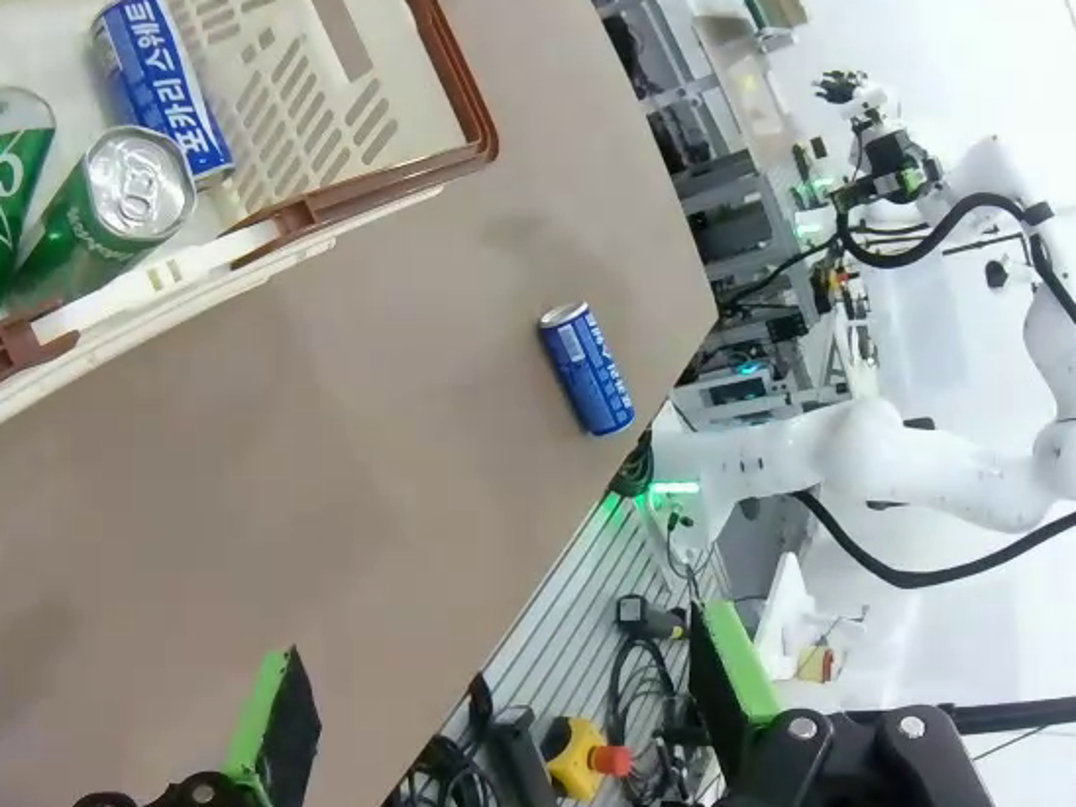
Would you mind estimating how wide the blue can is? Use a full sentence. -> Edge to edge, the blue can spans 0.057 meters.
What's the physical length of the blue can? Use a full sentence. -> In real life, the blue can is about 0.136 meters long.
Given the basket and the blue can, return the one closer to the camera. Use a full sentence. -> Of the basket and the blue can, the camera is closer to the basket.
